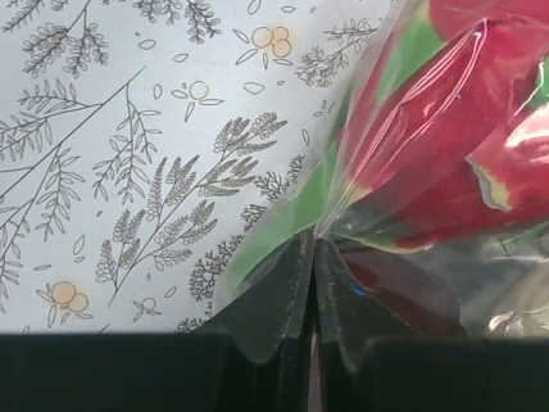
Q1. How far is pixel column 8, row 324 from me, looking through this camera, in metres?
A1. Approximately 0.229 metres.

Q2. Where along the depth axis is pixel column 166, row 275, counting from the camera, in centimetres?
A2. 23.0 centimetres or so.

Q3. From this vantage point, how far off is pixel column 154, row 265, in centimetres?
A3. About 22.9 centimetres from the camera.

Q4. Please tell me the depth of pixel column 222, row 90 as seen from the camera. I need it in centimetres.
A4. The depth is 22.4 centimetres.

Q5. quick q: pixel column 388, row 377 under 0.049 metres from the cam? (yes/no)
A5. Yes.

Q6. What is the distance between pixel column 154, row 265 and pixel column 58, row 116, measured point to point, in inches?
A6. Roughly 3.0 inches in a straight line.

